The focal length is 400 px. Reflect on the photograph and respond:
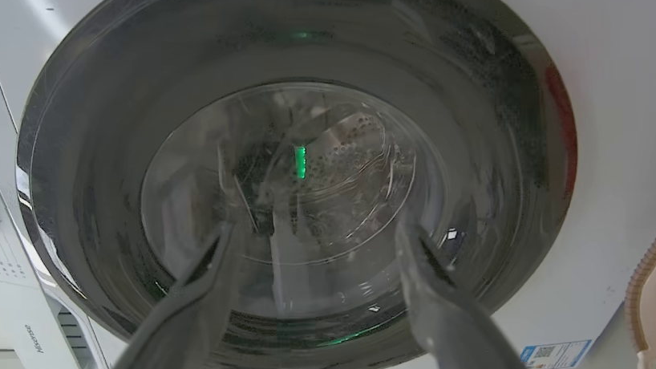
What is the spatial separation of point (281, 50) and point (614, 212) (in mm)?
421

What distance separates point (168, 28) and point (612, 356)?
29.46 inches

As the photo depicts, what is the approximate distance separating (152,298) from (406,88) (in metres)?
0.329

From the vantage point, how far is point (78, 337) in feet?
1.531

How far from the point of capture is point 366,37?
27.6 cm

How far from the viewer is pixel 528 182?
0.356m

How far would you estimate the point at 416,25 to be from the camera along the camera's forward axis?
26.9 centimetres

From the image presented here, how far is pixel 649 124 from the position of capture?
15.84 inches

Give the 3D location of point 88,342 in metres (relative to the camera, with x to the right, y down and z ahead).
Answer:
(-0.302, 0.198, 0.471)

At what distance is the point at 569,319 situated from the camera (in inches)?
22.25

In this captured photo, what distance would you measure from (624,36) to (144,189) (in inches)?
17.24

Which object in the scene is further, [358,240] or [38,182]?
[358,240]

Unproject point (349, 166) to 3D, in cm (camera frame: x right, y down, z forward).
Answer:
(2.2, -1.9, 43.4)

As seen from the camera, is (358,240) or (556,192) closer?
(556,192)

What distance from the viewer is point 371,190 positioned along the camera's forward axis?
17.89 inches

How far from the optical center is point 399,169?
43.5 centimetres

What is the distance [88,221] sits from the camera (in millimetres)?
341

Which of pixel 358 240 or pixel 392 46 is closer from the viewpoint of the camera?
pixel 392 46

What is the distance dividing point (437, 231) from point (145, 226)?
0.968 ft

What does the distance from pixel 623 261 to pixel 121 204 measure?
0.594m

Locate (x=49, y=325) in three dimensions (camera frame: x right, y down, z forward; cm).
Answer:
(-34.0, 17.1, 45.3)
